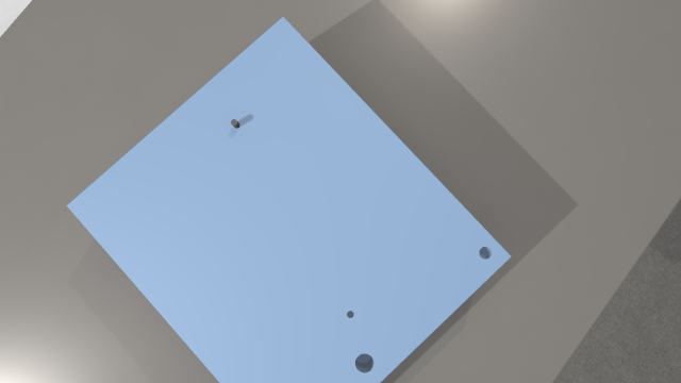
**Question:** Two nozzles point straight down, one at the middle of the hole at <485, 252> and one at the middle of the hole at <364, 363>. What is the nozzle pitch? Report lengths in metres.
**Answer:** ~0.10m

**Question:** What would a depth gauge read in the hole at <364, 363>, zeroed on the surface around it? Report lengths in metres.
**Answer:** ~0.02m

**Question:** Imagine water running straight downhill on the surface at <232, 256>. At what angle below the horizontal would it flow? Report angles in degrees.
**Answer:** ~0 deg

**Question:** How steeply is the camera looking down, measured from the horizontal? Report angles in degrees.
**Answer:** ~84 deg

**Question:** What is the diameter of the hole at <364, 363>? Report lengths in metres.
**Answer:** ~0.01m

